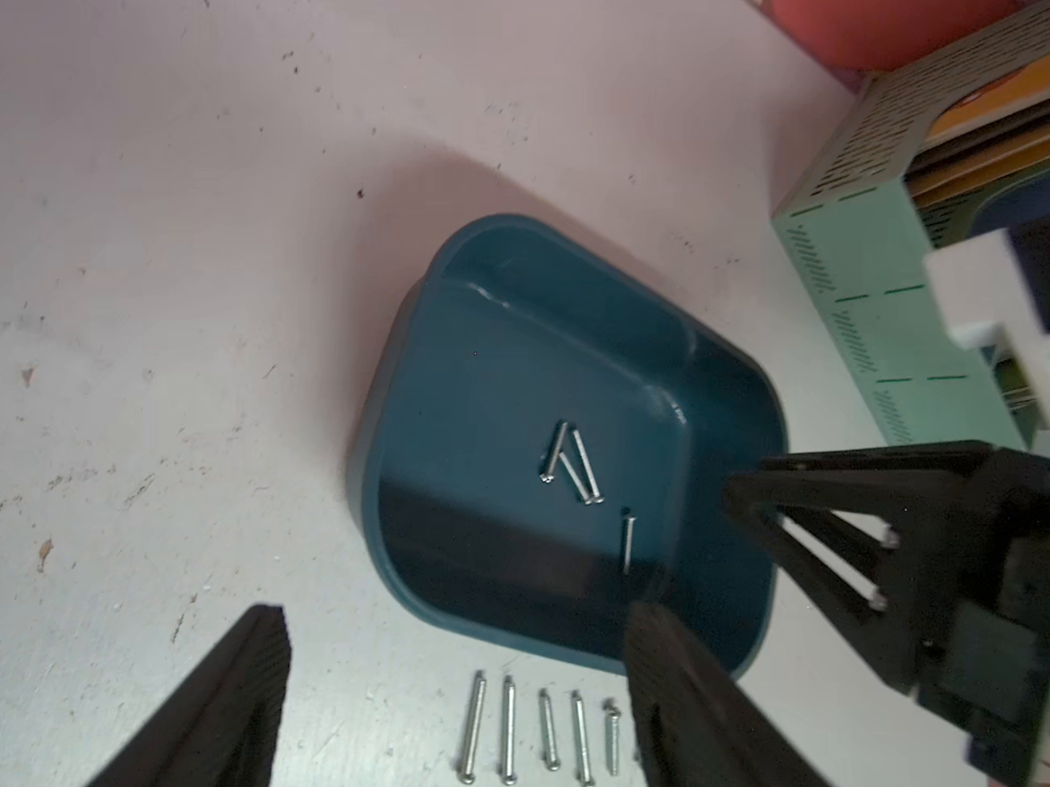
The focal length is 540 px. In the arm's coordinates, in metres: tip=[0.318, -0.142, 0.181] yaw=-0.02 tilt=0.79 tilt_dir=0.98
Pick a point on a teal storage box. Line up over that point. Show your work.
Teal storage box: at (502, 358)
Where the gripper would land: (271, 516)
Gap right in the picture ≈ 0.120 m
Gap up in the picture ≈ 0.071 m
Picture right, in the arm's axes = (cos(yaw), sin(yaw)) = (cos(-0.02), sin(-0.02)) = (1.000, -0.020)
Picture up, in the arm's axes = (-sin(yaw), cos(yaw)) = (0.020, 1.000)
Move = gap right · picture right + gap up · picture up = 0.120 · (1.000, -0.020) + 0.071 · (0.020, 1.000) = (0.121, 0.069) m
Goal = tip + move = (0.318, -0.142) + (0.121, 0.069) = (0.439, -0.073) m
Length of the move = √(0.121² + 0.069²) = 0.139 m
Lined up to begin with (within 0.02 m)? 0.139 ≥ 0.02, so no
